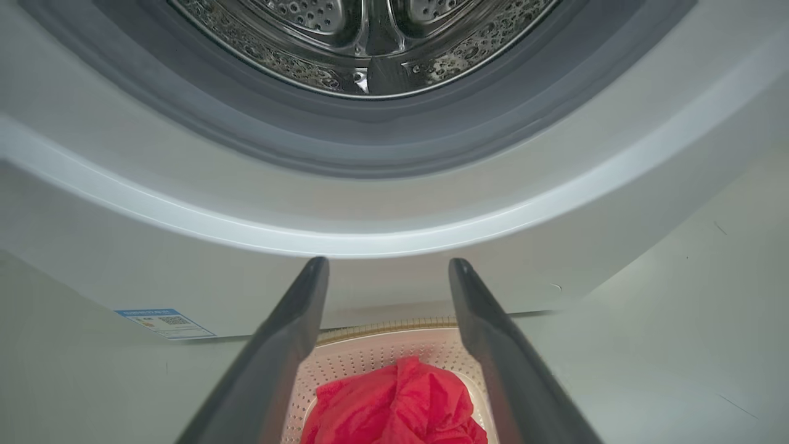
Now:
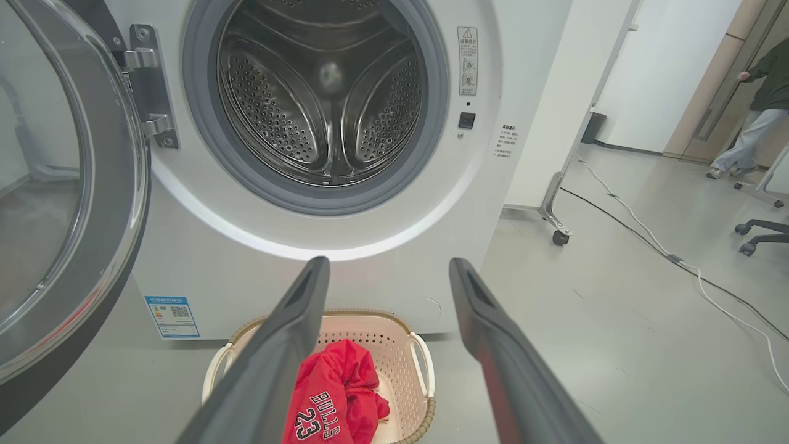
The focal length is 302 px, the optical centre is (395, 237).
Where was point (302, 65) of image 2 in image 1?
out of view
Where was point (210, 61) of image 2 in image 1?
out of view
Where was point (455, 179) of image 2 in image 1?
[702, 76]
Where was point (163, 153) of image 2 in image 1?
out of view
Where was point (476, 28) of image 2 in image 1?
out of view
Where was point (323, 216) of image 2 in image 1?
[372, 173]
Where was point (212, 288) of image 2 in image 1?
[204, 296]
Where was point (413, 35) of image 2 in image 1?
out of view
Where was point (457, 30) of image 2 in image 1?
out of view
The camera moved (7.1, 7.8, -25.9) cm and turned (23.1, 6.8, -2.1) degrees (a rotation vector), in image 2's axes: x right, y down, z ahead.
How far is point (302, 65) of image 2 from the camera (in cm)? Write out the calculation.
Same point in image 1: out of view, so can't triangulate
Estimated depth ≈ 63.6 cm
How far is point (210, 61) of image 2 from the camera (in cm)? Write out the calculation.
Same point in image 1: out of view, so can't triangulate
Estimated depth ≈ 35.7 cm
